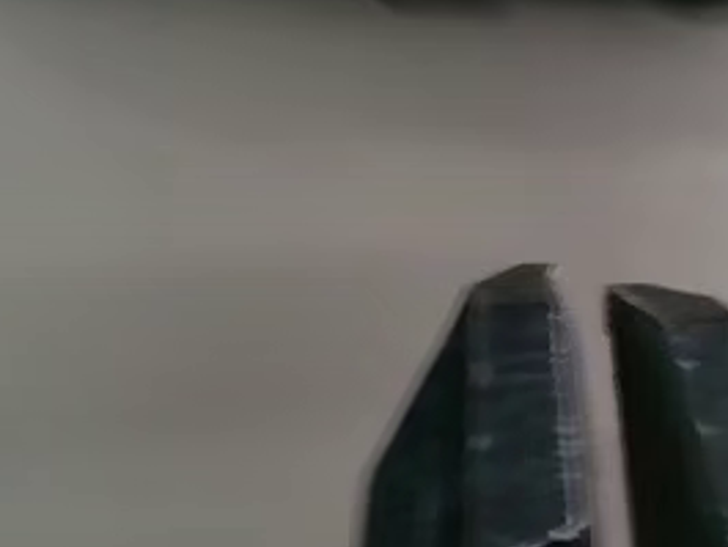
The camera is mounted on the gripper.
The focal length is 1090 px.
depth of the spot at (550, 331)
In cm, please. Maybe 8.3 centimetres.
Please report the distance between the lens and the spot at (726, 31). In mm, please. Somewhere near 156 millimetres.
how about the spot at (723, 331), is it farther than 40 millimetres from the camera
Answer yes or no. Yes.
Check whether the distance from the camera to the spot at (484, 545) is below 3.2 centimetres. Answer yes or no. No.
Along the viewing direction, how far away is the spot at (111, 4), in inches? Close to 5.4 inches.
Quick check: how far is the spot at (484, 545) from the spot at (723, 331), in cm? It comes to 3.0 centimetres.
